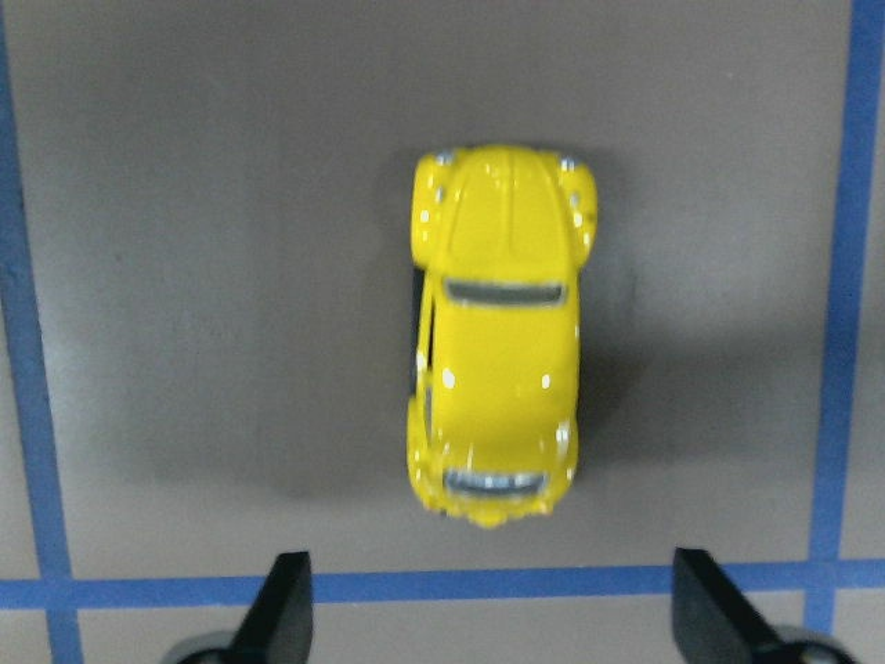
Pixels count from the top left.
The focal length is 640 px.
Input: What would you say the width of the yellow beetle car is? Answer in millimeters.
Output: 43 mm.
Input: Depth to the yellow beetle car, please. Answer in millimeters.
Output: 159 mm.
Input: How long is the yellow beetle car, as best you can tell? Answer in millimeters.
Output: 100 mm.
